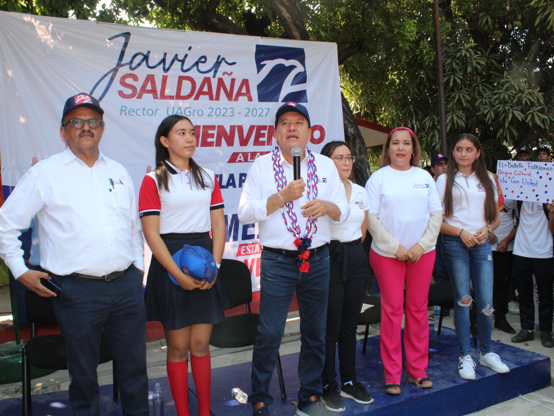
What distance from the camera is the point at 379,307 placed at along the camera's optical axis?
149 inches

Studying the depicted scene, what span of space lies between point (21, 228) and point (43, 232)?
0.38 feet

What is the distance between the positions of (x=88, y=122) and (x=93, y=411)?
1533mm

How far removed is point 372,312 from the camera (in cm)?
369

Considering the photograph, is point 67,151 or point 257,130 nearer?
point 67,151

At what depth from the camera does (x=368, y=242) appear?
207 inches

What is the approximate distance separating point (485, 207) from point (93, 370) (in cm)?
291

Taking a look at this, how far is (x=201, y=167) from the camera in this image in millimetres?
2793

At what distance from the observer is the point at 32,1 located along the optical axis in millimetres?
4435

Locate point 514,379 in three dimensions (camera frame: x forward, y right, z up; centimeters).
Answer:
(349, 183, -132)

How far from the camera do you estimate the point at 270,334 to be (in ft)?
8.71

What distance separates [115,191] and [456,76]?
511 cm

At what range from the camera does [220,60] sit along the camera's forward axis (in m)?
4.42

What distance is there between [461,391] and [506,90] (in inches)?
166

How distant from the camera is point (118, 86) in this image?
157 inches

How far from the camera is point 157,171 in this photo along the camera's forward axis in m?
2.59

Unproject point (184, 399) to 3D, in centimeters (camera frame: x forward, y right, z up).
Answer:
(260, -54, -111)

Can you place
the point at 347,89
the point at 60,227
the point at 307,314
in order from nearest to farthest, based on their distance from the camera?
the point at 60,227 < the point at 307,314 < the point at 347,89

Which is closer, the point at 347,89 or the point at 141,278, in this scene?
the point at 141,278

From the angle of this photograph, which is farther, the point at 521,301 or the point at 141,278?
the point at 521,301

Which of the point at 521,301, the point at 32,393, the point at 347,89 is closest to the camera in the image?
the point at 32,393

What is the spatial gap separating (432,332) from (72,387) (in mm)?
3319

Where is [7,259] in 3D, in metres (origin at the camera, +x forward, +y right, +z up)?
(2.25, -1.36, -0.26)
